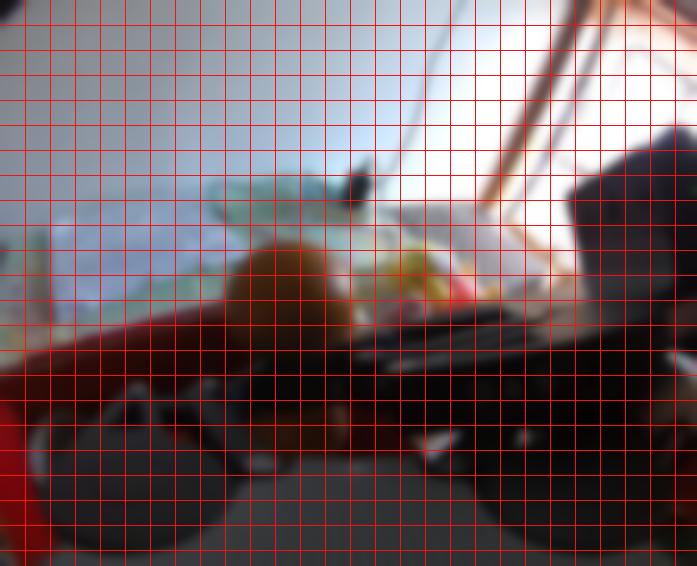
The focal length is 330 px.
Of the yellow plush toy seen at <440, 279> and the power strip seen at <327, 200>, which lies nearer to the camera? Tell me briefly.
The yellow plush toy is closer to the camera.
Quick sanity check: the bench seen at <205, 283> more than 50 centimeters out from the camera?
nope
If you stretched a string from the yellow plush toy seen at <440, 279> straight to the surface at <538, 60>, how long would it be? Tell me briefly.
About 121.2 centimeters.
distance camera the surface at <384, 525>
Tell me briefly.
Roughly 4.3 centimeters from the viewpoint.
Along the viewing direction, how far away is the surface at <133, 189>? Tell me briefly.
Looks like 45.7 centimeters.
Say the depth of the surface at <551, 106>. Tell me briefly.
113.5 centimeters or so.
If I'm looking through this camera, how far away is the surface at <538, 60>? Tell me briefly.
Roughly 93.4 centimeters.
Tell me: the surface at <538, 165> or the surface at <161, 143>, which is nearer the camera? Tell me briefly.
It's the surface at <161, 143>.
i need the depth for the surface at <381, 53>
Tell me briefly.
I'd say 59.2 centimeters.
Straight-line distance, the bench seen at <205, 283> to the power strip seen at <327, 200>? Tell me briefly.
They're about 29.6 centimeters apart.
